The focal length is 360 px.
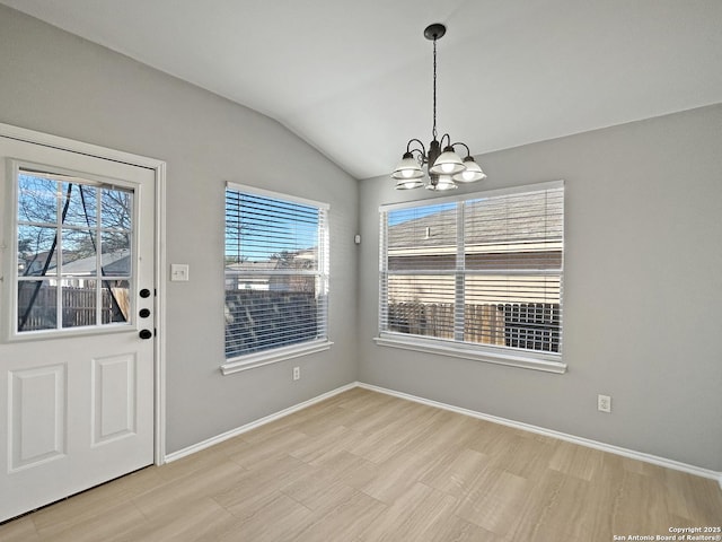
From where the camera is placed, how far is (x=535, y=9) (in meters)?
1.99

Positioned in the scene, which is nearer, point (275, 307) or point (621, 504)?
point (621, 504)

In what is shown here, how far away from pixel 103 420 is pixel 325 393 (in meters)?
2.06

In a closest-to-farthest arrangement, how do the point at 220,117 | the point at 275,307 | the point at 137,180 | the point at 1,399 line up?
the point at 1,399 → the point at 137,180 → the point at 220,117 → the point at 275,307

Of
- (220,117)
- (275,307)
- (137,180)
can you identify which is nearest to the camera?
(137,180)

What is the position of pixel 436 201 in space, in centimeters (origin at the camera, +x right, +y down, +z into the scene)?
(77, -71, 363)

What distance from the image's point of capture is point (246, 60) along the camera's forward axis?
8.02 feet

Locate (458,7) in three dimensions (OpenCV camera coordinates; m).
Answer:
(0.55, -1.47, 1.99)

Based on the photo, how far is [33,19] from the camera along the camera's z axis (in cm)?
197

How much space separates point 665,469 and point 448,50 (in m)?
3.23

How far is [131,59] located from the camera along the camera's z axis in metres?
2.35

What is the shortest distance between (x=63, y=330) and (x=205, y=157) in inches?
59.0

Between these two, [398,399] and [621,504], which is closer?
[621,504]

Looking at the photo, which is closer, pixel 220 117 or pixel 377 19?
pixel 377 19

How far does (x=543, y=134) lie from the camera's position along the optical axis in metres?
2.95

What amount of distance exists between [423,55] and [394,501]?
2859 mm

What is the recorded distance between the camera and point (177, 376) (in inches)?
102

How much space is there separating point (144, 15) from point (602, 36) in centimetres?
264

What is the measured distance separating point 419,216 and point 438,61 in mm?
1609

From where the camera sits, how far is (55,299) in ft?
6.81

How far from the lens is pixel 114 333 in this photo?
2.30 m

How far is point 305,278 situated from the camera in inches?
144

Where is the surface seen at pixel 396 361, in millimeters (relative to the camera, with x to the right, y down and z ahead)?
(393, 1003, 3926)
